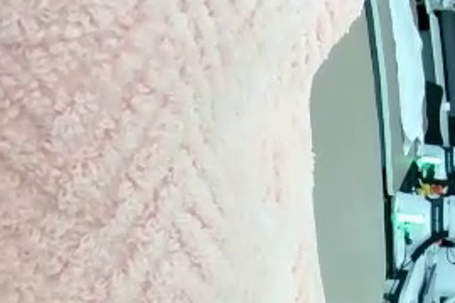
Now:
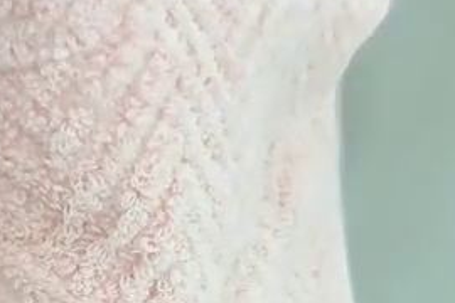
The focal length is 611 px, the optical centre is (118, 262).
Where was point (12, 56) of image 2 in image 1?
moved
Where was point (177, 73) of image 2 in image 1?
moved
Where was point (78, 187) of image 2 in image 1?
moved
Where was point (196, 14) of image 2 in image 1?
moved
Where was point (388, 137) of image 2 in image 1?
hidden
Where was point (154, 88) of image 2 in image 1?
moved
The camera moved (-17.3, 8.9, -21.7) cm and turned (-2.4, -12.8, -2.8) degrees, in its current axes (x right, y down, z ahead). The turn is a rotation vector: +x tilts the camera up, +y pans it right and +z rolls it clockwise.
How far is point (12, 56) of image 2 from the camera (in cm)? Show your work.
Match in image 1: it moved, so can't triangulate
Depth: about 10.3 cm
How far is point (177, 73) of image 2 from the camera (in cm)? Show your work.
Match in image 1: it moved, so can't triangulate
Depth: about 11.5 cm
